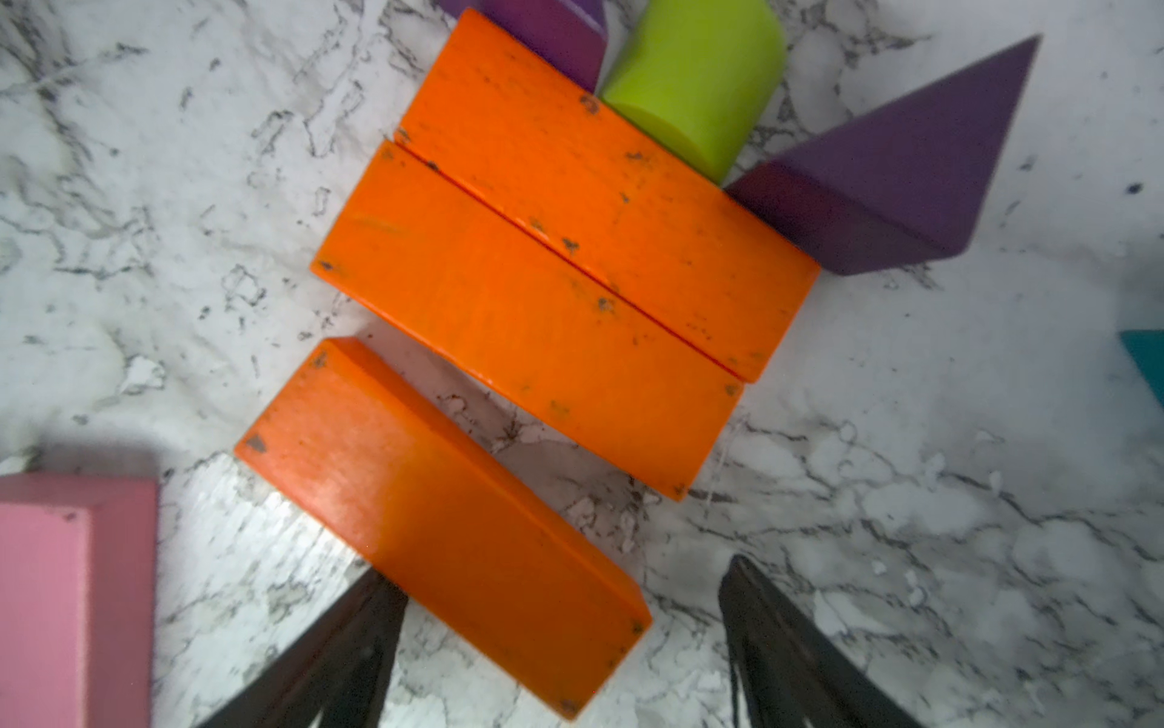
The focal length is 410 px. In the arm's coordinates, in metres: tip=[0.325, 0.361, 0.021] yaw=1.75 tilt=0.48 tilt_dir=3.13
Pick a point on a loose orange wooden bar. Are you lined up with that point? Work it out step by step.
Loose orange wooden bar: pixel (442, 503)
Going straight down, the gripper lands at: (573, 590)
Offset right in the image ≈ -0.027 m
Offset up in the image ≈ 0.022 m
Image right, in the arm's axes = (cos(yaw), sin(yaw)) = (cos(1.75), sin(1.75)) = (-0.178, 0.984)
Image up, in the arm's axes = (-sin(yaw), cos(yaw)) = (-0.984, -0.178)
Move = offset right · image right + offset up · image up = -0.027 · (-0.178, 0.984) + 0.022 · (-0.984, -0.178) = (-0.017, -0.030) m
Target = tip + move = (0.325, 0.361) + (-0.017, -0.030) = (0.308, 0.331) m
Distance to move = √((-0.017)² + (-0.030)²) = 0.034 m
Lined up (within 0.02 m)? 0.034 ≥ 0.02, so no
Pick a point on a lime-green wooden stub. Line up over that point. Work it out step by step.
Lime-green wooden stub: pixel (693, 82)
Going straight down, the gripper lands at: (573, 590)
Offset right in the image ≈ 0.021 m
Offset up in the image ≈ 0.102 m
Image right, in the arm's axes = (cos(yaw), sin(yaw)) = (cos(1.75), sin(1.75)) = (-0.178, 0.984)
Image up, in the arm's axes = (-sin(yaw), cos(yaw)) = (-0.984, -0.178)
Move = offset right · image right + offset up · image up = 0.021 · (-0.178, 0.984) + 0.102 · (-0.984, -0.178) = (-0.104, 0.003) m
Target = tip + move = (0.325, 0.361) + (-0.104, 0.003) = (0.221, 0.364) m
Distance to move = √((-0.104)² + 0.003²) = 0.104 m
Lined up before the move (within 0.02 m)? 0.104 ≥ 0.02, so no
